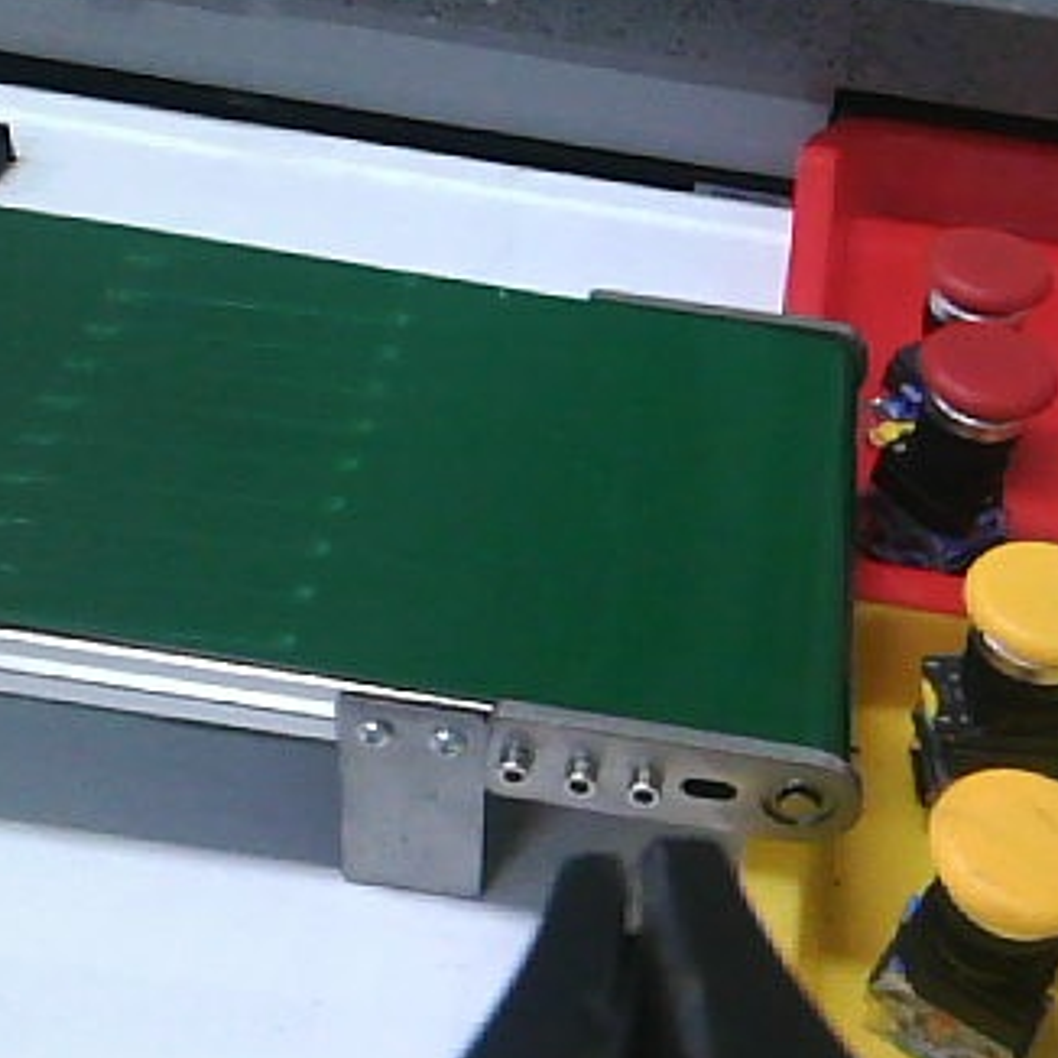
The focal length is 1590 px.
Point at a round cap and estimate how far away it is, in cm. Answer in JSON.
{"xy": [1020, 851], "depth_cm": 32.1}
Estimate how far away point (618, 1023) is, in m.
0.09
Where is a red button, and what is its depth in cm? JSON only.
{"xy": [984, 267], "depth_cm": 46.6}
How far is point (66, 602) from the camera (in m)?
0.35
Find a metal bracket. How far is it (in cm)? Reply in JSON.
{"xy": [407, 754], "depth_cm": 35.0}
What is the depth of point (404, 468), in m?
0.39
